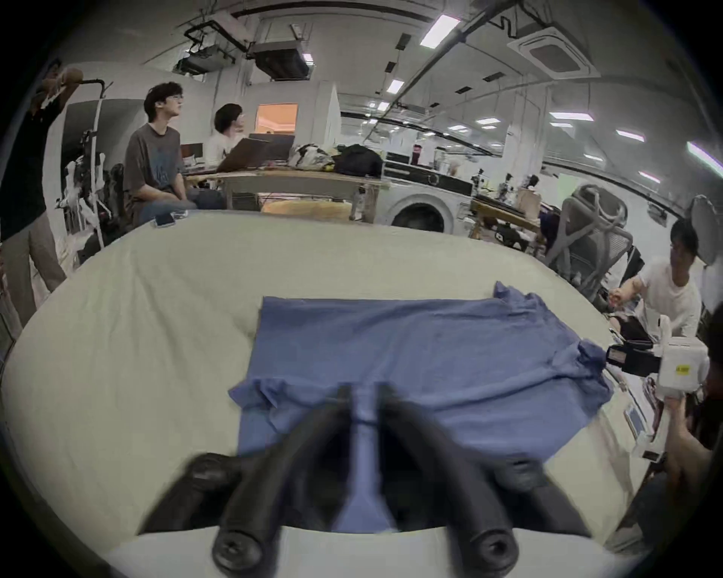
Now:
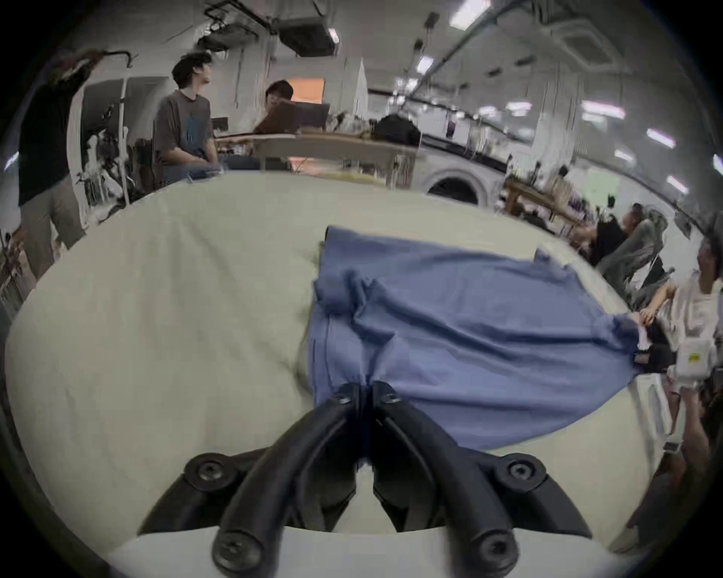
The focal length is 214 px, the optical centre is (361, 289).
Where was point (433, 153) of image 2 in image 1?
[397, 182]
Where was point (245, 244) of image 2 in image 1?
[193, 313]
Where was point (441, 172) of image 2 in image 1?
[405, 200]
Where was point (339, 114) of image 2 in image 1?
[302, 146]
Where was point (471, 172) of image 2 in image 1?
[436, 196]
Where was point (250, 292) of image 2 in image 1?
[194, 369]
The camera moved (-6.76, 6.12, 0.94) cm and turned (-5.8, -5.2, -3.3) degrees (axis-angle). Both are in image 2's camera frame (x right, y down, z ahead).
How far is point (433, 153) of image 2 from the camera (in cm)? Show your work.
Match in image 1: (397, 182)
Lens distortion: too large to triangulate
Depth ≈ 97.7 cm
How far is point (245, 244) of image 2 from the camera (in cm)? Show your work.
Match in image 1: (193, 313)
Lens distortion: too large to triangulate
Depth ≈ 28.6 cm
